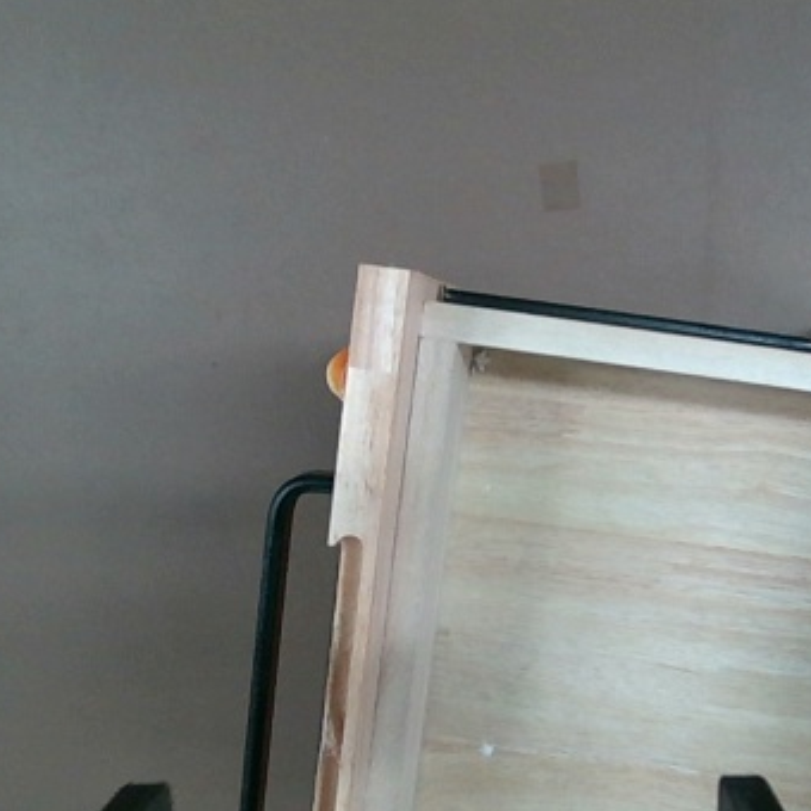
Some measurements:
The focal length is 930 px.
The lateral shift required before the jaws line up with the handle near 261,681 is 3.3 inches left.
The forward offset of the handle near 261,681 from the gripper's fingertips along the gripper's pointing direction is 7.5 inches.
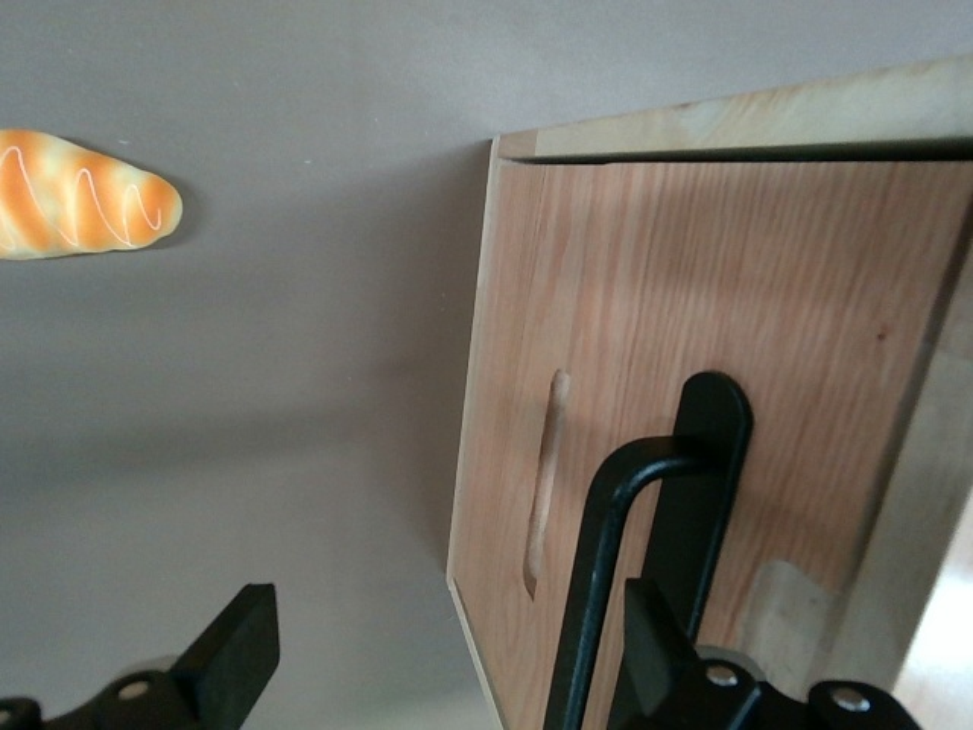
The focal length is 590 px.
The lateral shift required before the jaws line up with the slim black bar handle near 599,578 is 1.7 inches right.
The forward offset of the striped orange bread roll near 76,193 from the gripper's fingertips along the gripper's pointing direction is 6.1 inches.
